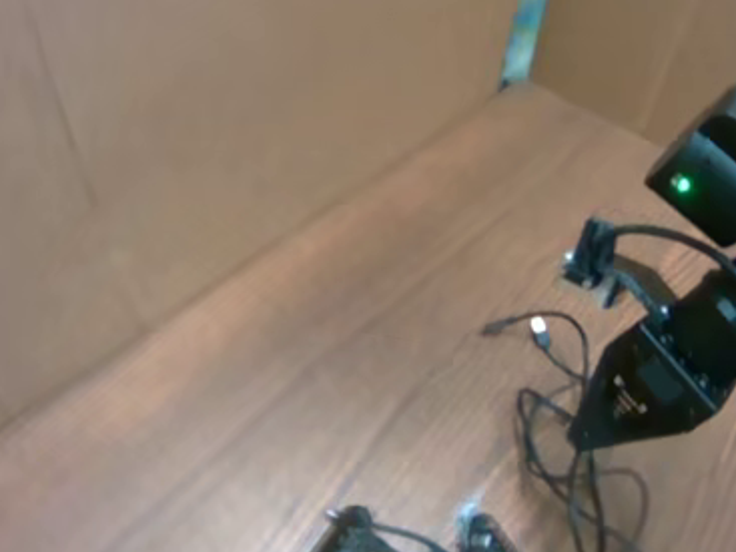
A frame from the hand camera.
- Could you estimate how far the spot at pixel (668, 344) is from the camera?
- 14.3 in
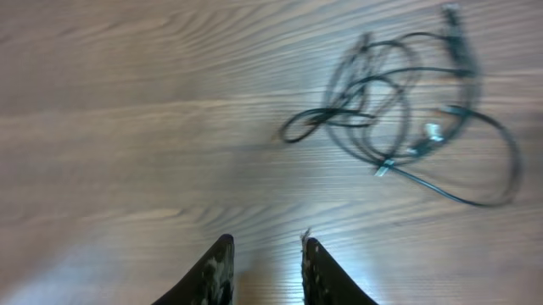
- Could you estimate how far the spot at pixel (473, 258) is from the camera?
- 15.3 in
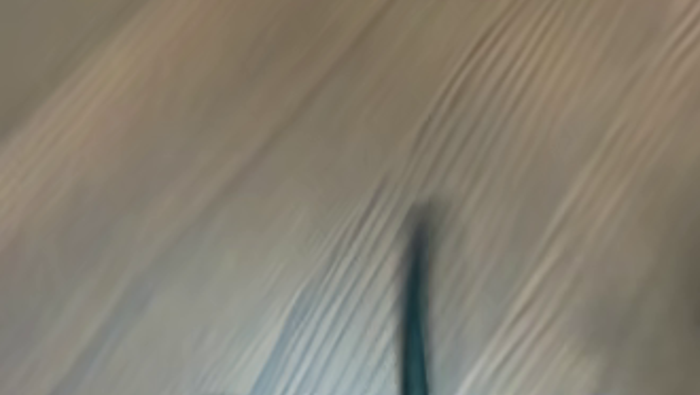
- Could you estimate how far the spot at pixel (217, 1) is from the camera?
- 23.0 in
